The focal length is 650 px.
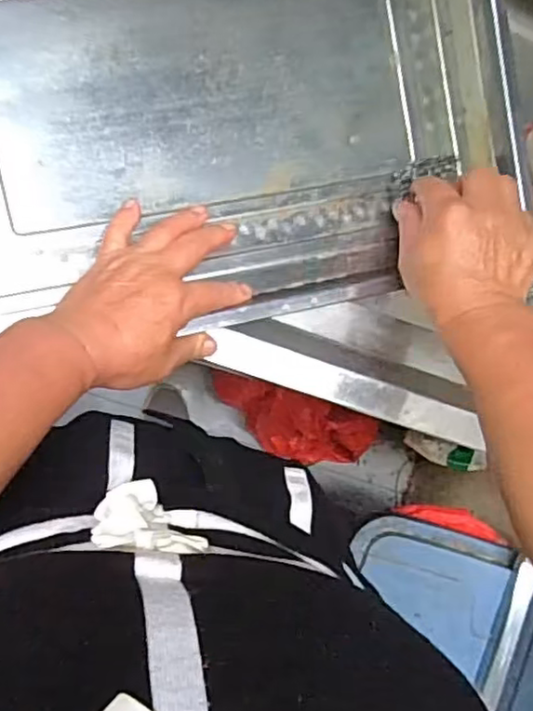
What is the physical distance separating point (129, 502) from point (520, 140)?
0.42 m

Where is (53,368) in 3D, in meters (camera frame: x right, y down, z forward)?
(-0.119, 0.008, 0.350)

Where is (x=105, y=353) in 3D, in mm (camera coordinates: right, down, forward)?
(-95, -1, 373)

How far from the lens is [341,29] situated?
0.51 meters

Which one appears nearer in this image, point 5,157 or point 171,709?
point 171,709

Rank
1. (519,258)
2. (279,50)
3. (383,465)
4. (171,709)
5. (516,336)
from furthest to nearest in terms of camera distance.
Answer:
(383,465) → (279,50) → (519,258) → (516,336) → (171,709)

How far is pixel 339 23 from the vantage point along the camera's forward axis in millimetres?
513

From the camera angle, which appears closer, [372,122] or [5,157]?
[5,157]

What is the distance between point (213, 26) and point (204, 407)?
2.883 feet

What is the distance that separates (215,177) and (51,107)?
4.81 inches

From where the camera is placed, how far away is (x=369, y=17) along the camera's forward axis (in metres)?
0.52

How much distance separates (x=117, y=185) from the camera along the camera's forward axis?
44.7 cm

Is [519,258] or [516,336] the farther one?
[519,258]

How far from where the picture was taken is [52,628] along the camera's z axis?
24.7 centimetres

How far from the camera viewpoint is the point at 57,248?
0.43 meters

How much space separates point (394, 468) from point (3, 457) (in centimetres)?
118.5

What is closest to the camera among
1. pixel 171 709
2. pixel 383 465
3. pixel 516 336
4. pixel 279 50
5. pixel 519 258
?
pixel 171 709

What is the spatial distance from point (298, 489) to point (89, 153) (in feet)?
0.90

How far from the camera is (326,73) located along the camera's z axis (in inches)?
19.99

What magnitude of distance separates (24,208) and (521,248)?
1.082ft

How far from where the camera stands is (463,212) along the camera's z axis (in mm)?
440

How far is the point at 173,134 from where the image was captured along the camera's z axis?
464 mm

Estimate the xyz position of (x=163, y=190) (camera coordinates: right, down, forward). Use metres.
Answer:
(-0.074, -0.117, 0.459)
